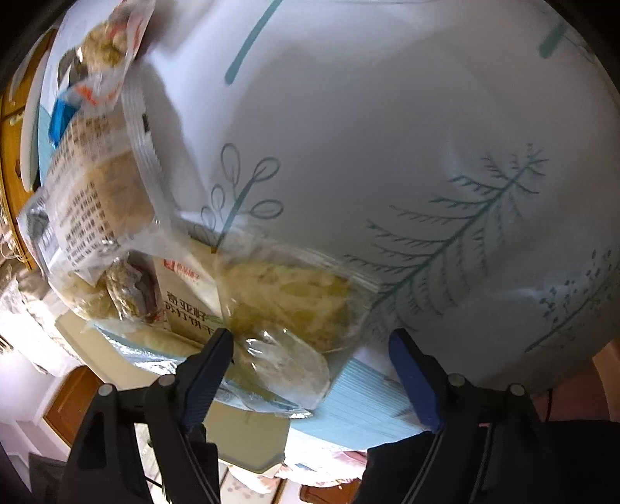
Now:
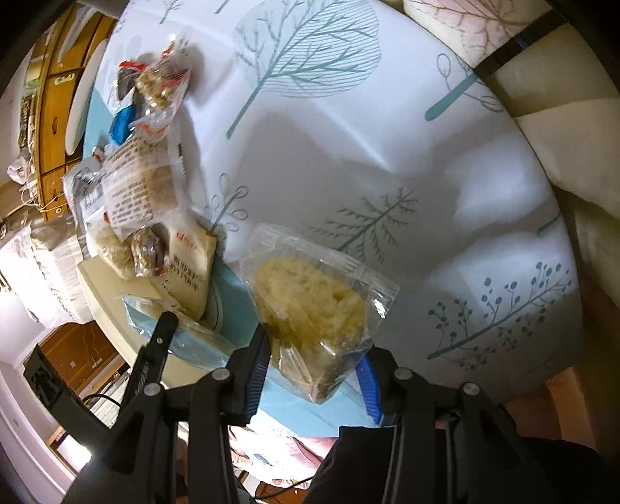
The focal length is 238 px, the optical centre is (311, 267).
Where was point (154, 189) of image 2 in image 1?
[110, 196]
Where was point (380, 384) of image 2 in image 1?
on the gripper
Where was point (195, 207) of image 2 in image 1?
[186, 213]
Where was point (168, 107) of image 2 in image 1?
[120, 61]
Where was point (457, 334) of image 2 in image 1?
[558, 319]
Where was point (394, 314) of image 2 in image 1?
[505, 314]
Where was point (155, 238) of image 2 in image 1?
[135, 273]
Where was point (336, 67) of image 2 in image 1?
out of view
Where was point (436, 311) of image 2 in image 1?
[546, 298]
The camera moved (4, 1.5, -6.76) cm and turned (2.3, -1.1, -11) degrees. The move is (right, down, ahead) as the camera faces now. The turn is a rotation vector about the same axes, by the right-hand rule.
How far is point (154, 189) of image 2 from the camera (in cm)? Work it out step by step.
Same point in image 1: (110, 196)
Lens distortion: too large to triangulate
Depth ≈ 13.9 cm
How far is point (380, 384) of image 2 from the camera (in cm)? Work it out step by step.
Same point in image 1: it moves with the camera, so can't triangulate
Depth ≈ 7.4 cm
